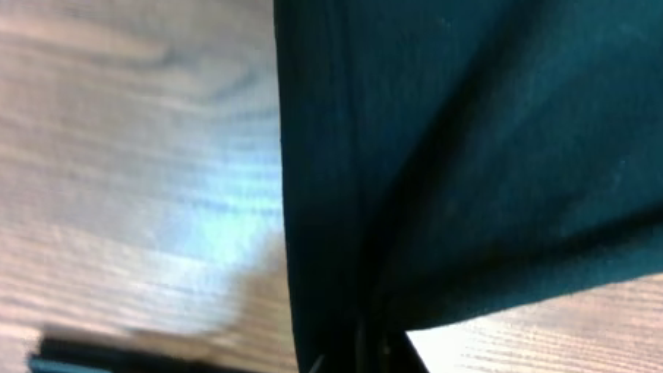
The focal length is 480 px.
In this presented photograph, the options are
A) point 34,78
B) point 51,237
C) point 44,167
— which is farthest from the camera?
point 51,237

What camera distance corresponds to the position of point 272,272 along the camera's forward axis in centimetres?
29.2

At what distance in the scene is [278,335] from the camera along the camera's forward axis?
31.5 cm

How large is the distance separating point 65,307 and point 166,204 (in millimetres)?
104

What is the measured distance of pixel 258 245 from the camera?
0.282 metres

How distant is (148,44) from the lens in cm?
23.2

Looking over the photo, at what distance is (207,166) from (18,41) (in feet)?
0.336

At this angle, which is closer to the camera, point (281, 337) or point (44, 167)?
point (44, 167)

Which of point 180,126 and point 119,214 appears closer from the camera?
point 180,126

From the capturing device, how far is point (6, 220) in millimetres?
280

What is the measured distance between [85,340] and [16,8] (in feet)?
0.669

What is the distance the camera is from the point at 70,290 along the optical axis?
11.91 inches

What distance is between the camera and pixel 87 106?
0.247 m

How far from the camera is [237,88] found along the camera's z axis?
0.240 m

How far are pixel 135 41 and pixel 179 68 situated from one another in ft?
0.074

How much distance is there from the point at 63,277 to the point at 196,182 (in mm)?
108

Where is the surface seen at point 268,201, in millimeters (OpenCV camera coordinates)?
(-34, 8, 269)

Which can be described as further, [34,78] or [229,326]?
[229,326]

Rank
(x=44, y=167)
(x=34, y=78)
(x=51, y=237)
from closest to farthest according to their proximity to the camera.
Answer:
1. (x=34, y=78)
2. (x=44, y=167)
3. (x=51, y=237)

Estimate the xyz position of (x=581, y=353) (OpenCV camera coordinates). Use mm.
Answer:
(172, 115, 314)

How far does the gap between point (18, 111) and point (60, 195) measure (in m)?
0.048

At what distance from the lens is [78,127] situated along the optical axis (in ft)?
0.830

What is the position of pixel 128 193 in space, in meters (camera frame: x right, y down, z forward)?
(-0.110, 0.004, 0.270)
